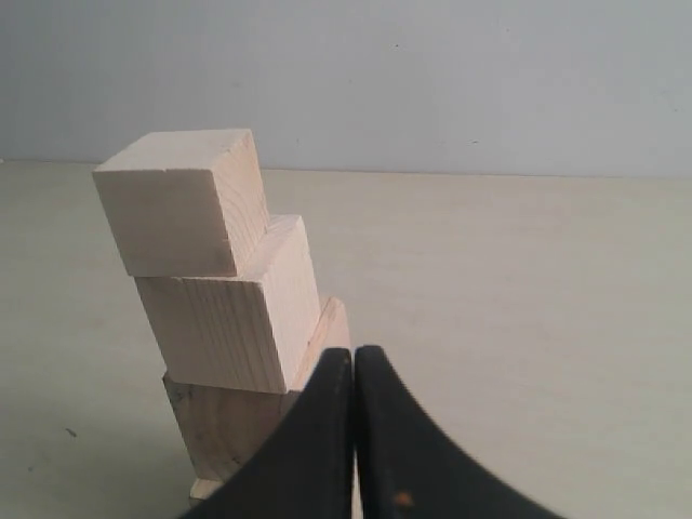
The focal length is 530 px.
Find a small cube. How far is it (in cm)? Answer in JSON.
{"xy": [229, 332], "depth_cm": 18.5}
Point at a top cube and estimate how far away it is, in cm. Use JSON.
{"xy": [181, 194], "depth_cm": 16.2}
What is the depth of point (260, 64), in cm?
68.7
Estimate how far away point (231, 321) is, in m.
0.18
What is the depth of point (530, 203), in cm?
59.8
